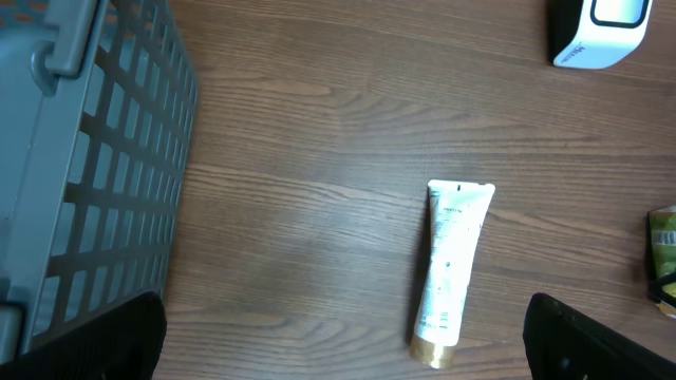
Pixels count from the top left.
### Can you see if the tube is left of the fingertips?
No

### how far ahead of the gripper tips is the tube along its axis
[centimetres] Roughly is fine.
About 28 centimetres

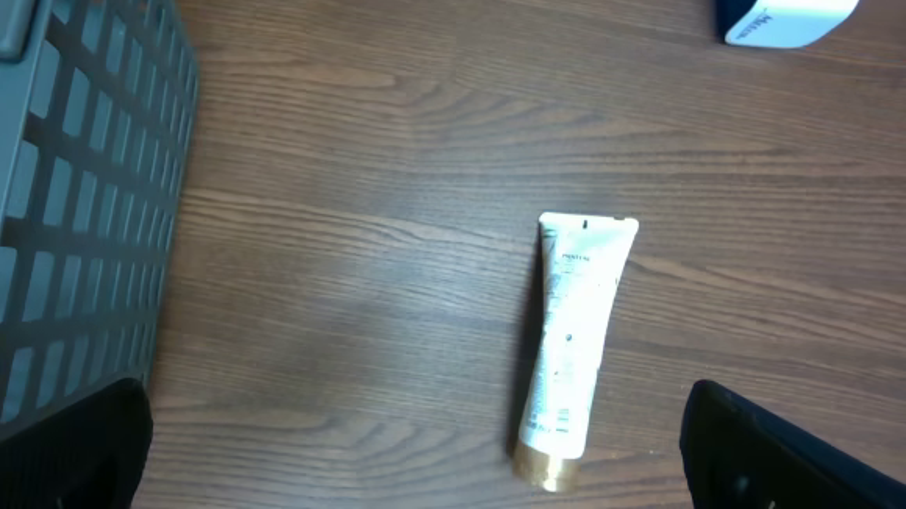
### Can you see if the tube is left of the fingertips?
No

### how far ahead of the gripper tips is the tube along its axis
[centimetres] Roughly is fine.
About 28 centimetres

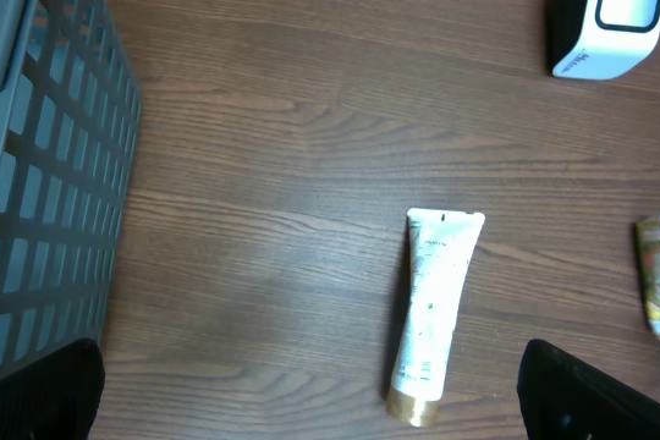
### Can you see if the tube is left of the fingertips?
No

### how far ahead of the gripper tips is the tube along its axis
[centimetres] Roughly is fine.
About 28 centimetres

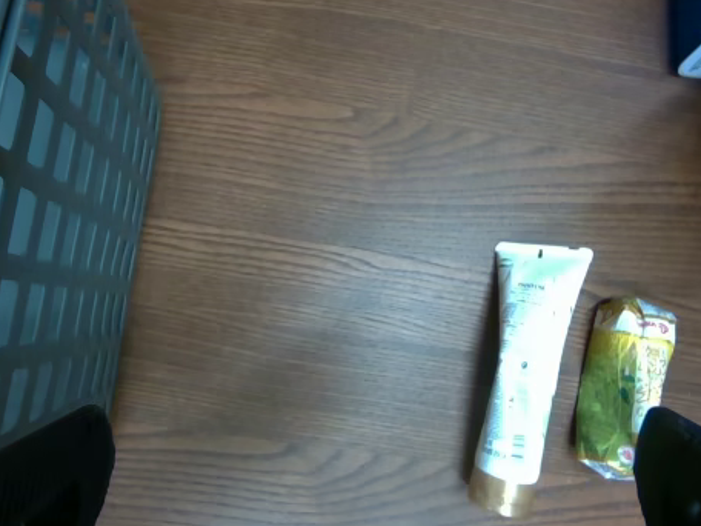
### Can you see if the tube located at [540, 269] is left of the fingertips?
No

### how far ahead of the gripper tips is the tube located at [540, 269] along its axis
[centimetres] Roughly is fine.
About 28 centimetres

